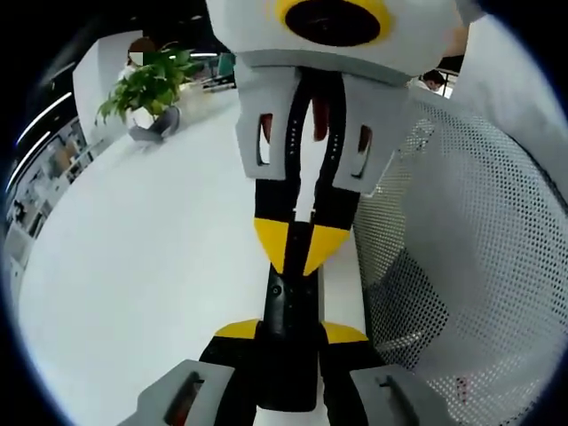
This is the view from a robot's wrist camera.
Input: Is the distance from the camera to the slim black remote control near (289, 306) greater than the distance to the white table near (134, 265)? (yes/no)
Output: No.
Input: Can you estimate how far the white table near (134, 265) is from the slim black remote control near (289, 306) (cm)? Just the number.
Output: 17.8
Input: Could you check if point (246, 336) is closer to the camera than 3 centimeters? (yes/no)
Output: No.
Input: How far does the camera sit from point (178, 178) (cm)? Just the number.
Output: 25.3
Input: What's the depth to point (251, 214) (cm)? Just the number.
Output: 19.8
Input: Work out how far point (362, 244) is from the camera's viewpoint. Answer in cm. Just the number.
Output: 19.7
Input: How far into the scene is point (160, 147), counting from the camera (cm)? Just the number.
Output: 36.3
